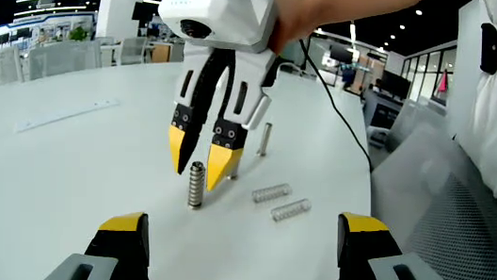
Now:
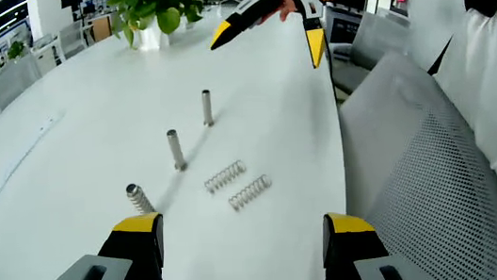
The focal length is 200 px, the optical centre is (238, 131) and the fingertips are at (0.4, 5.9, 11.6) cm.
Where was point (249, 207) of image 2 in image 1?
[287, 223]
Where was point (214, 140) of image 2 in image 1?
[265, 166]
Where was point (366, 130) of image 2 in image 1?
[393, 189]
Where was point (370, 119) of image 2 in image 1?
[398, 182]
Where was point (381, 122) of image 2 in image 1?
[406, 182]
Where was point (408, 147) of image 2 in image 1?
[431, 205]
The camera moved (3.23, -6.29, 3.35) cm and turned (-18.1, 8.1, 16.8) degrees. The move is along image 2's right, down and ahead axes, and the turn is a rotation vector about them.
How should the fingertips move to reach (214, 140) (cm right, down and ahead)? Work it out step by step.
Same point in image 1: (265, 166)
Lens distortion: small
Corrected for the turn = (265, 166) rotated by (18.1, -8.1, -16.8) degrees = (236, 98)
Disparity in y = 98 - 140 = -42 px
Pixels from centre = 98 - 131 = -33 px
Depth = (focal length × move down - pixels from centre × move ahead) / disparity = (200 × (-6.29) - (-33) × 3.35) / (-42) = (-1258 - (-110.55)) / (-42) = -1147.45 / (-42) = 27.3 cm
Right of the camera = (x - centre x) × depth / focal length = (214 - 238) × 27.3 / 200 = -3.3 cm
Down from the camera = (y - centre y) × depth / focal length = (140 - 131) × 27.3 / 200 = 1.2 cm
Offset = (right, down, depth) - fingertips = (-3.3, 1.2, 27.3) - (0.4, 5.9, 11.6) = (-3.7, -4.7, 15.7) cm
If I closed now, would that point be between the fingertips? no
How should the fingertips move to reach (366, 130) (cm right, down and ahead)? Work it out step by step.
Same point in image 1: (393, 189)
Lens distortion: too large to triangulate
Depth by eye ≈ 26.0 cm
Right of the camera ≈ 19.5 cm
Down from the camera ≈ -0.1 cm
Offset = (right, down, depth) - fingertips = (19.5, -0.1, 26.0) - (0.4, 5.9, 11.6) = (19.1, -6.0, 14.4) cm
If I closed now, would that point be between the fingertips? no
